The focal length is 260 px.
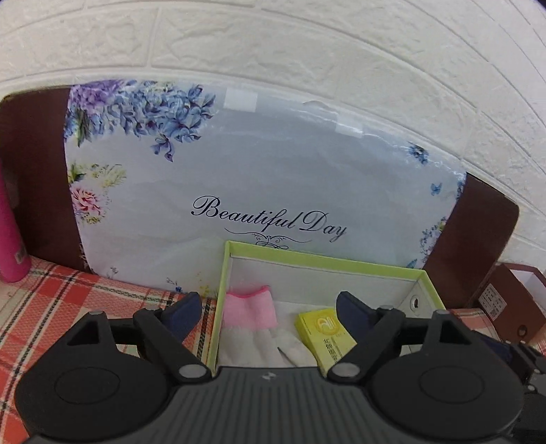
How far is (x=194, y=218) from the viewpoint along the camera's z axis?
0.886ft

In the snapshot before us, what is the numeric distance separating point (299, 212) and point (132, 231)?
0.19m

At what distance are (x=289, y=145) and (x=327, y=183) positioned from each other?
5.7 cm

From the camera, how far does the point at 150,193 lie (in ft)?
0.82

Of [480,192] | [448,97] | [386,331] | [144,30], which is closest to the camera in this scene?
[386,331]

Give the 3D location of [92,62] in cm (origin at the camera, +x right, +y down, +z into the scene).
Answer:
(-19.2, -17.4, 19.0)

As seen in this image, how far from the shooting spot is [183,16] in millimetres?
183

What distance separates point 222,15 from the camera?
0.19 m

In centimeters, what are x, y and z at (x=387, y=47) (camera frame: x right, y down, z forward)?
(12.1, -18.5, 20.9)

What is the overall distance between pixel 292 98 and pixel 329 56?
0.197 ft

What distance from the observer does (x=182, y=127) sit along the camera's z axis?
0.22m

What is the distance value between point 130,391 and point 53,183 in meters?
0.31

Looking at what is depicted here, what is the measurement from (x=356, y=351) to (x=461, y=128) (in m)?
0.33

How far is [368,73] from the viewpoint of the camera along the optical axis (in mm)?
226

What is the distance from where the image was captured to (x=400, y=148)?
0.817 feet

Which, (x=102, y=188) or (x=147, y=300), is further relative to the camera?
(x=147, y=300)

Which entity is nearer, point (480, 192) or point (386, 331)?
point (386, 331)

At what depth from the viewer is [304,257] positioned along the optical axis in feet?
0.99

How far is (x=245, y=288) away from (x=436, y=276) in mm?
304

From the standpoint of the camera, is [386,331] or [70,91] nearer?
[386,331]

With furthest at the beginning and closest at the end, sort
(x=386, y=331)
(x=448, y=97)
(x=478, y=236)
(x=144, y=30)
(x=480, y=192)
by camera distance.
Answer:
(x=478, y=236), (x=480, y=192), (x=448, y=97), (x=144, y=30), (x=386, y=331)

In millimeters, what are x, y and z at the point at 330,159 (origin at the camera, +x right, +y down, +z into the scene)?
(57, -62, 250)

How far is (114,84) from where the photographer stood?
0.645ft
